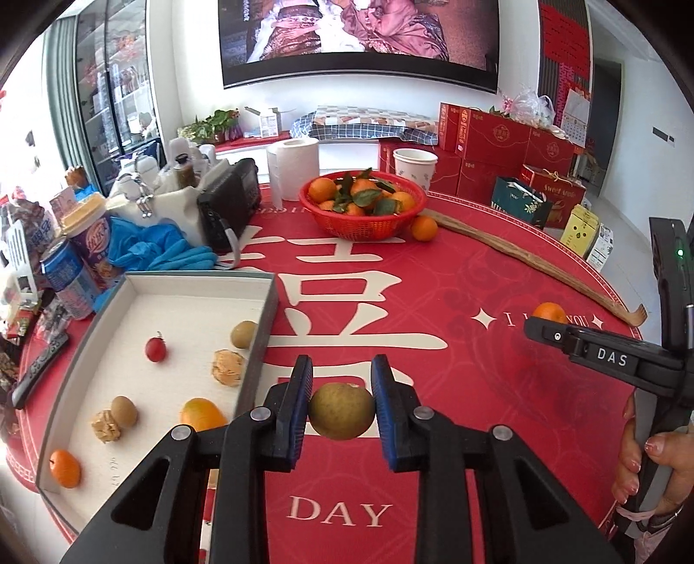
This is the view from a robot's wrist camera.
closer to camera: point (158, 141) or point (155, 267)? point (155, 267)
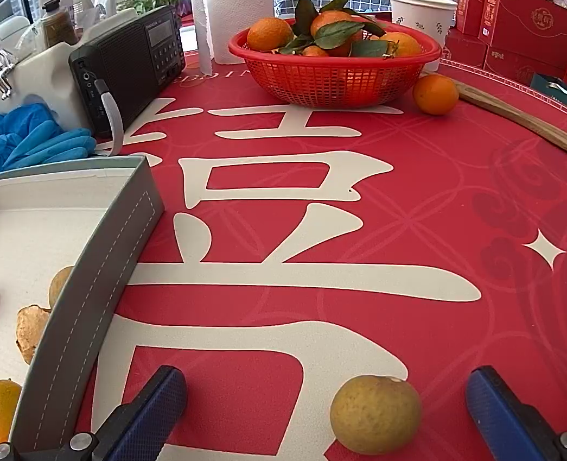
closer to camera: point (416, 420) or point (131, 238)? point (416, 420)
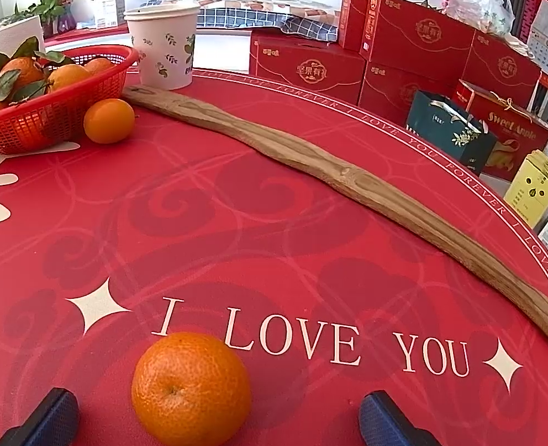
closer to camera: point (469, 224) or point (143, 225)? point (143, 225)
